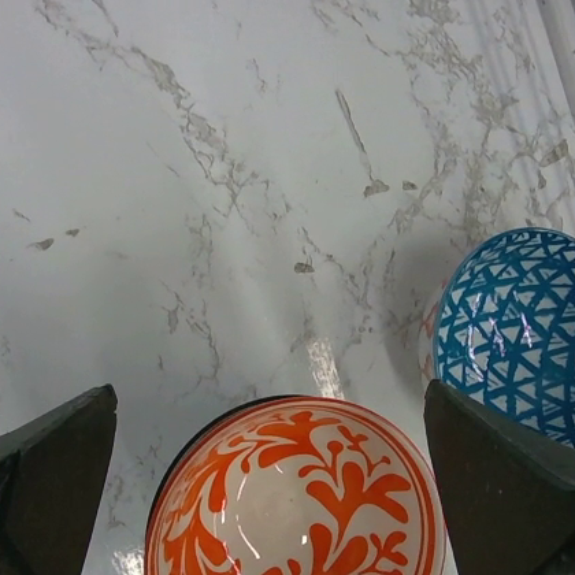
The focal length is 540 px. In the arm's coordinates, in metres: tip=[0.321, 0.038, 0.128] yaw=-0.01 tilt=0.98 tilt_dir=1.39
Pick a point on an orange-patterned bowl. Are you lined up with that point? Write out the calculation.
Orange-patterned bowl: at (296, 540)
Spot straight below the gripper: (214, 387)
Gap right in the image: about 0.034 m
Gap up in the image: about -0.069 m
Image right, in the arm's axes = (cos(yaw), sin(yaw)) = (cos(-0.01), sin(-0.01)) = (1.000, -0.010)
Image up, in the arm's axes = (-sin(yaw), cos(yaw)) = (0.010, 1.000)
Move = gap right * image right + gap up * image up = 0.034 * (1.000, -0.010) + (-0.069) * (0.010, 1.000) = (0.033, -0.069) m
Goal = tip + move = (0.321, 0.038) + (0.033, -0.069) = (0.354, -0.031) m
Length of the move = sqrt(0.033^2 + (-0.069)^2) = 0.076 m
Lined up (within 0.02 m)? 0.076 >= 0.02, so no
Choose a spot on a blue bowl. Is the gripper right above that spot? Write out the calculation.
Blue bowl: at (535, 341)
Spot straight below the gripper: (214, 387)
Gap right in the image: about 0.179 m
Gap up in the image: about 0.023 m
Image right, in the arm's axes = (cos(yaw), sin(yaw)) = (cos(-0.01), sin(-0.01)) = (1.000, -0.010)
Image up, in the arm's axes = (-sin(yaw), cos(yaw)) = (0.010, 1.000)
Move = gap right * image right + gap up * image up = 0.179 * (1.000, -0.010) + 0.023 * (0.010, 1.000) = (0.179, 0.021) m
Goal = tip + move = (0.321, 0.038) + (0.179, 0.021) = (0.500, 0.059) m
Length of the move = sqrt(0.179^2 + 0.021^2) = 0.180 m
Lined up (within 0.02 m)? 0.180 >= 0.02, so no
